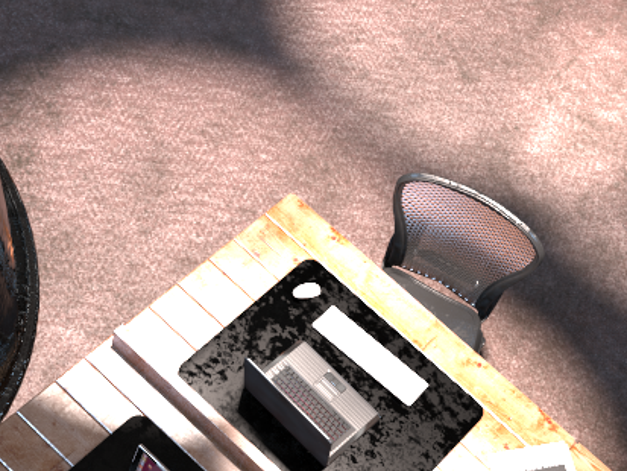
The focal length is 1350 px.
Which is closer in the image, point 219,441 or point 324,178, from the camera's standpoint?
point 219,441

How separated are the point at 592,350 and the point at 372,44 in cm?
182

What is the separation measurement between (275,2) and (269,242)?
6.49 ft

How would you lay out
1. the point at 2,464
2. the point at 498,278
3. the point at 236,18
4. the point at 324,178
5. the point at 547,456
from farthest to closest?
1. the point at 236,18
2. the point at 324,178
3. the point at 498,278
4. the point at 547,456
5. the point at 2,464

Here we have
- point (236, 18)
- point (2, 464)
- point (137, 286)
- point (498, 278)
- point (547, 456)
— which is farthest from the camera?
point (236, 18)

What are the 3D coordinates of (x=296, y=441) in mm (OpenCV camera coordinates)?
(-53, 677, 4444)

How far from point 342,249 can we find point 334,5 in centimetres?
200

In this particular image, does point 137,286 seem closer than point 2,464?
No

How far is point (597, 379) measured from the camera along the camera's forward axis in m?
5.66

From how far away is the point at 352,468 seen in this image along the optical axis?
4.43 m

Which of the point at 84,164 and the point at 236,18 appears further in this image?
the point at 236,18

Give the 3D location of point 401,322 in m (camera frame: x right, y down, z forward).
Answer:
(0.31, 0.31, 4.77)

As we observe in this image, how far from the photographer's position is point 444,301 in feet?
17.1

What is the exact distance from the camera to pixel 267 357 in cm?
459

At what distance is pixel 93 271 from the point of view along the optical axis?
5.50m

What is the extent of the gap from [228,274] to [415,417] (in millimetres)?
823

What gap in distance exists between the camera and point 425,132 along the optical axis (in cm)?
619

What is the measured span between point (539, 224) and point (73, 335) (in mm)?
2126

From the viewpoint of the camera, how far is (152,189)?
5.77m

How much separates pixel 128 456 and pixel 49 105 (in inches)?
82.6

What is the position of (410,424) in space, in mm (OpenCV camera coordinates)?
(330, 640, 4548)

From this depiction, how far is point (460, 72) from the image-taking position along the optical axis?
21.1 feet

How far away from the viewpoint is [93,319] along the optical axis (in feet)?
17.7
